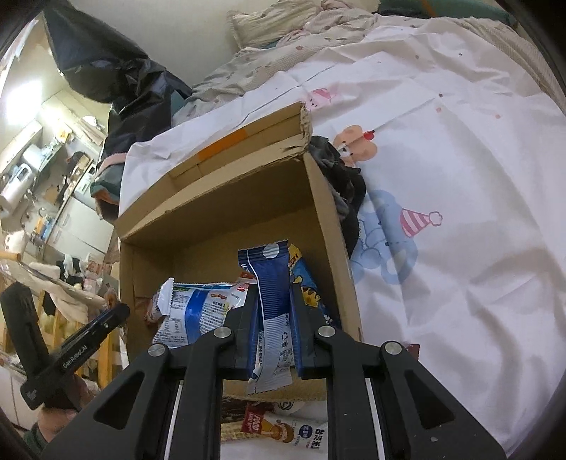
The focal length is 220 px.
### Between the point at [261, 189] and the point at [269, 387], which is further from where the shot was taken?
The point at [261, 189].

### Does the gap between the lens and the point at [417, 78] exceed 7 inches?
Yep.

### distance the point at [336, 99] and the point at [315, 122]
2.7 inches.

